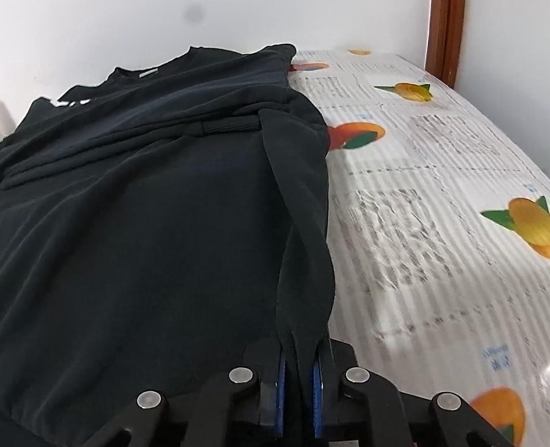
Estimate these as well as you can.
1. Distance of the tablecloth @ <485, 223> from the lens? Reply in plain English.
Around 0.170 m.
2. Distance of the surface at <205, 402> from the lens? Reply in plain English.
Around 0.065 m.
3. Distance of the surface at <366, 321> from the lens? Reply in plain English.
Around 0.134 m.
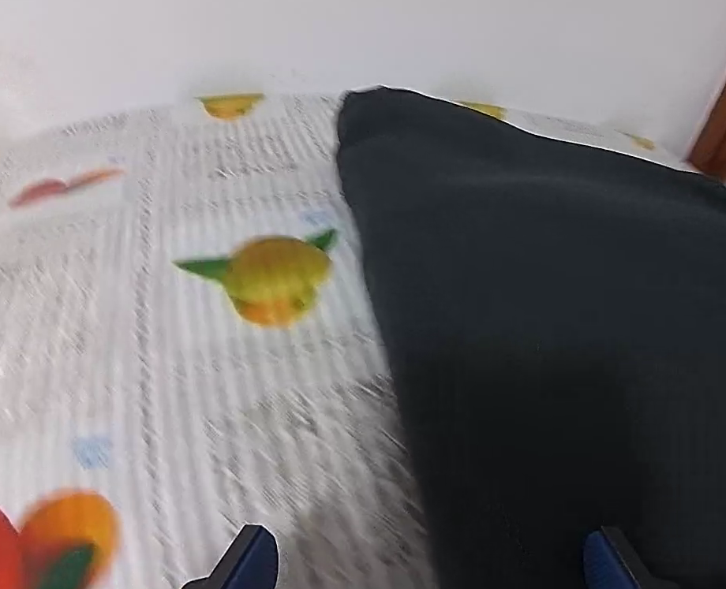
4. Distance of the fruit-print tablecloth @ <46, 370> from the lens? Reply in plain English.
Around 0.184 m.
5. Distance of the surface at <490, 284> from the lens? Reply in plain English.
Around 0.170 m.
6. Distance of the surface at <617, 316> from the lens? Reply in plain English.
Around 0.158 m.
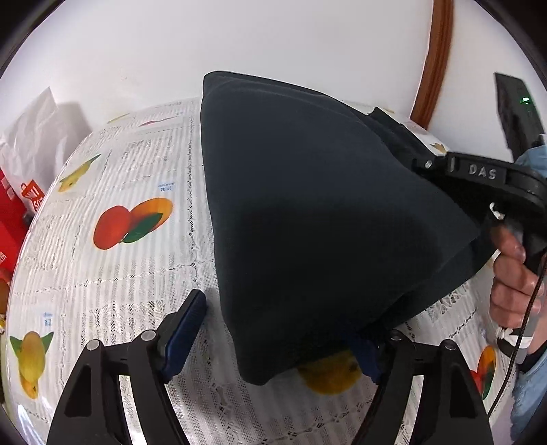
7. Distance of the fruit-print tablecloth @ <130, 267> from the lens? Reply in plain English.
Around 0.135 m.
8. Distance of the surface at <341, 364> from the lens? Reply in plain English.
Around 0.102 m.
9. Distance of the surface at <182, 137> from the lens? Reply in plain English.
Around 0.256 m.
